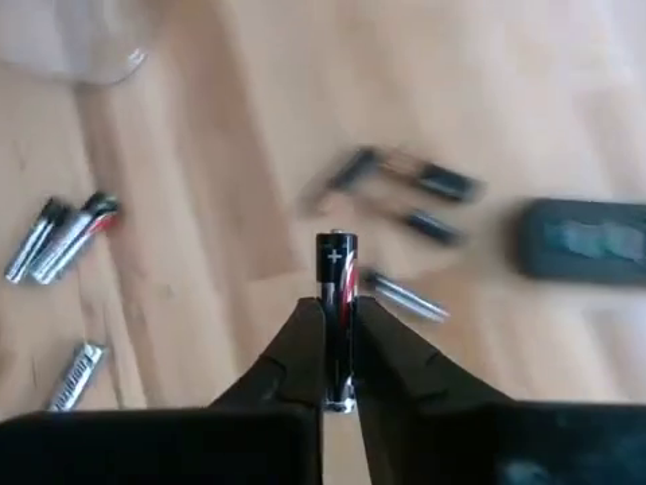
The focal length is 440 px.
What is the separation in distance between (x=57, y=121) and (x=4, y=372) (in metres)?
0.125

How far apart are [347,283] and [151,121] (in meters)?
0.170

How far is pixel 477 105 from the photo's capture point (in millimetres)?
246

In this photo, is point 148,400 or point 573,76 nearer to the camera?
point 148,400

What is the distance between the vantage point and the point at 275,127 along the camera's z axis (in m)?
0.229

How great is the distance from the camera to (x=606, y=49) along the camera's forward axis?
262mm

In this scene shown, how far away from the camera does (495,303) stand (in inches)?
9.08

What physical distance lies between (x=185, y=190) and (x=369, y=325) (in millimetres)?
158

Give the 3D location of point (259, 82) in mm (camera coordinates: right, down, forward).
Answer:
(-34, -85, 232)

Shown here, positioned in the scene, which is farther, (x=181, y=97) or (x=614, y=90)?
(x=614, y=90)

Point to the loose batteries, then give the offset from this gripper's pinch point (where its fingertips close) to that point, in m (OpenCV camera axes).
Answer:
(61,239), offset (-0.131, -0.020, 0.095)

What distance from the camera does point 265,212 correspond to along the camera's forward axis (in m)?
0.222

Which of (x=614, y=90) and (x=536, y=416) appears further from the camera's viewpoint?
(x=614, y=90)

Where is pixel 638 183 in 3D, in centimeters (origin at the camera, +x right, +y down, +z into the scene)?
(17.4, -3.2, 25.1)

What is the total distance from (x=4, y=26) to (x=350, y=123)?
0.621 feet

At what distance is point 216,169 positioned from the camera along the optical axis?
0.728ft

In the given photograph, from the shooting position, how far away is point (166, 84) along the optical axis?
0.225 meters

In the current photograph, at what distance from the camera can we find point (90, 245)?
208mm
